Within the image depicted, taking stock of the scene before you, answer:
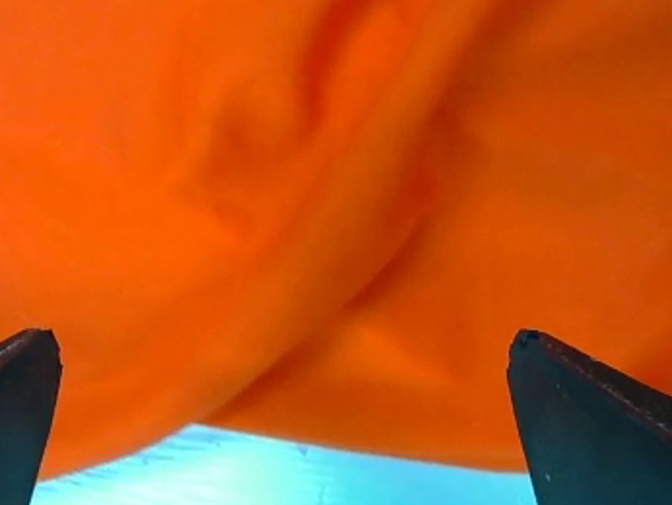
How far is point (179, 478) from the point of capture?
23.3 cm

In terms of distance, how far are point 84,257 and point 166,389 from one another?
5.1cm

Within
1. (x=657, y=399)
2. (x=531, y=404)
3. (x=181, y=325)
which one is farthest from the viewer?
(x=181, y=325)

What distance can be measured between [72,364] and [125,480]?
4.0 cm

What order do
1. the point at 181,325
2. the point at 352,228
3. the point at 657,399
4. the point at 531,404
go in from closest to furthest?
the point at 657,399 < the point at 531,404 < the point at 352,228 < the point at 181,325

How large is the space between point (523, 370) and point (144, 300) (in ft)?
0.403

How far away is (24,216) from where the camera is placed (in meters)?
0.234

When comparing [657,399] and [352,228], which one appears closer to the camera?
[657,399]

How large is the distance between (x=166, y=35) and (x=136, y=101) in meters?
0.021

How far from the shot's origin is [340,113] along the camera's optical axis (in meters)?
0.206

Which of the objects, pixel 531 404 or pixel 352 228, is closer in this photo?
pixel 531 404

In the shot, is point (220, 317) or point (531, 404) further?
point (220, 317)

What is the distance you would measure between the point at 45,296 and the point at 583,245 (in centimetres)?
15.8

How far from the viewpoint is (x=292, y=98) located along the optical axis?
203 mm

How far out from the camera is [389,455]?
0.215 metres

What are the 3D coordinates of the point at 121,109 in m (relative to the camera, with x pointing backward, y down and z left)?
(-0.224, -0.043, 0.064)

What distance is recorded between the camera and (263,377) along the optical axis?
213 millimetres

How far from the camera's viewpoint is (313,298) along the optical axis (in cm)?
19.8

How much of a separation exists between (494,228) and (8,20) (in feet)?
0.524

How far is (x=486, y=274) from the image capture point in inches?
8.29

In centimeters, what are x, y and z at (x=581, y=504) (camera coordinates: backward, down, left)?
(-11.4, 3.7, -3.6)

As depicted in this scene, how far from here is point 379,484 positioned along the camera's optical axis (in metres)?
0.223

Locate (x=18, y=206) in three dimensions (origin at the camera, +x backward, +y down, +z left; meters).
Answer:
(-0.234, -0.014, 0.100)
